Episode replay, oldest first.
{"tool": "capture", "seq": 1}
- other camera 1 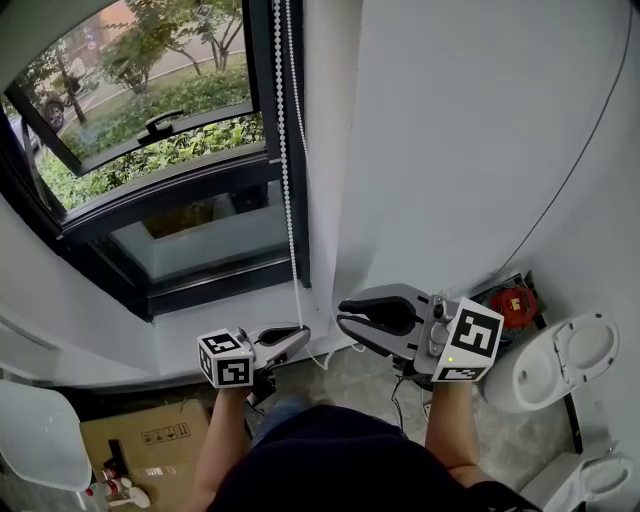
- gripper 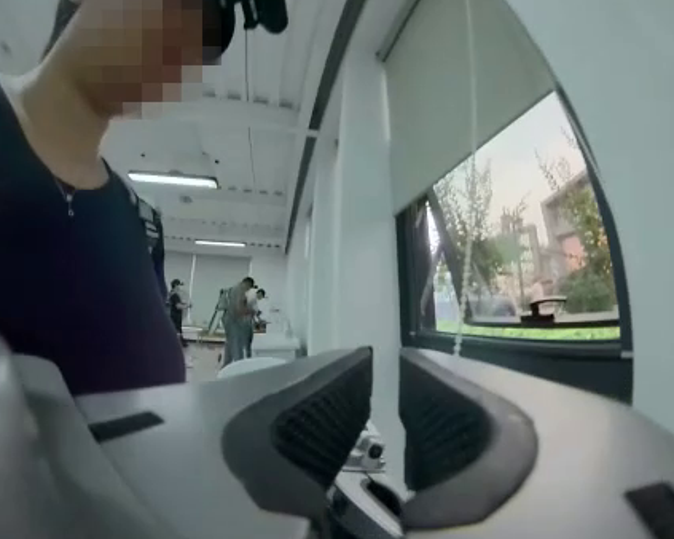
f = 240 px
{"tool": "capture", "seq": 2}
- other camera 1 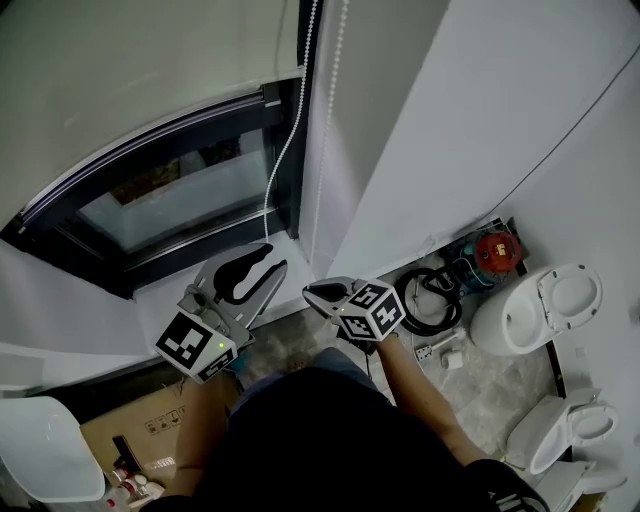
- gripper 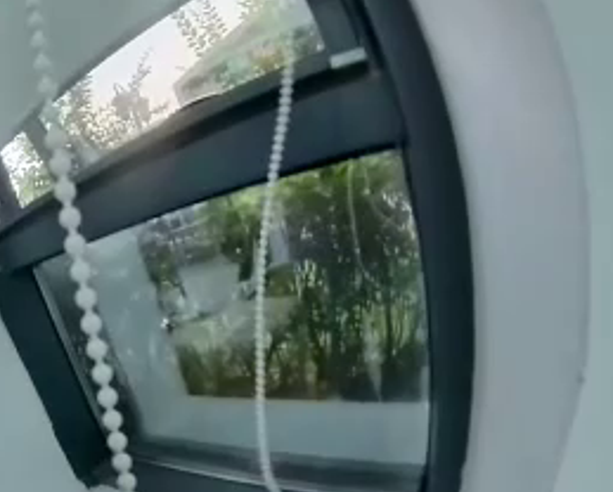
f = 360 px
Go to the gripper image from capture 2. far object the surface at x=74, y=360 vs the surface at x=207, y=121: The surface at x=74, y=360
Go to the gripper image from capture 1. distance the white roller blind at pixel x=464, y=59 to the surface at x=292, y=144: 220.8 cm
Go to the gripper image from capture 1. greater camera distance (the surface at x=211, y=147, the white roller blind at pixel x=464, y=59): The surface at x=211, y=147
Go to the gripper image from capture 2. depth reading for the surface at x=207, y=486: 61.3 cm
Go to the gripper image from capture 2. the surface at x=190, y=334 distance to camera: 72.9 cm
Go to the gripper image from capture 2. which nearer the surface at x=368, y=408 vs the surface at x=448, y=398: The surface at x=448, y=398
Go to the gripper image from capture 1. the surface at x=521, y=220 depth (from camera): 56.0 cm
